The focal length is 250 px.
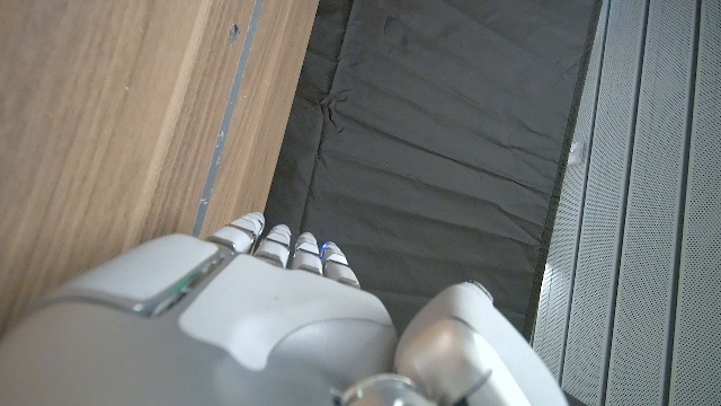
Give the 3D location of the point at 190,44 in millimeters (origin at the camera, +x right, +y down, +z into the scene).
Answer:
(-113, -104, 171)

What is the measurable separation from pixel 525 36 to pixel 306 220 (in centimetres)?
85.2

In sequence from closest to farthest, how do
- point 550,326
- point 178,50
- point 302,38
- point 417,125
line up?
point 178,50, point 302,38, point 417,125, point 550,326

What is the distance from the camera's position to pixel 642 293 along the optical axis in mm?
1121

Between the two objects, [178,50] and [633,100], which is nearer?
[178,50]

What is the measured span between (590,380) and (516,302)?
0.931 meters

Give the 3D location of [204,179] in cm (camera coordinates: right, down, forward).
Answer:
(-14.0, -2.5, 23.2)

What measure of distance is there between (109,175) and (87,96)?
38 mm

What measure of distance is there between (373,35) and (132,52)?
667 millimetres

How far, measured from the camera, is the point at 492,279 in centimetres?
76.1

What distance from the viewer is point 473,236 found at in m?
0.743

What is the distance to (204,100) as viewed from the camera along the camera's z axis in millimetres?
202

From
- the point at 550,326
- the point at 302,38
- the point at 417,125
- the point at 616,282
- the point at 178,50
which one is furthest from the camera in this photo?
the point at 550,326

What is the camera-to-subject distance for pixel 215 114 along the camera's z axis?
225 millimetres

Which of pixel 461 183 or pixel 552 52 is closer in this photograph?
pixel 461 183

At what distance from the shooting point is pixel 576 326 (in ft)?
4.387

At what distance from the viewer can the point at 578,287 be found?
1.375 metres

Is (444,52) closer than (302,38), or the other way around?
(302,38)

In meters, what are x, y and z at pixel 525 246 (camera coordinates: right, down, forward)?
(0.536, 0.109, 0.787)

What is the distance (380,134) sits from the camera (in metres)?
0.668

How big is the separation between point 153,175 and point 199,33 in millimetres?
98

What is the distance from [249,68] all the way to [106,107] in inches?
7.10

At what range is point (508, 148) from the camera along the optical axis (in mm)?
773
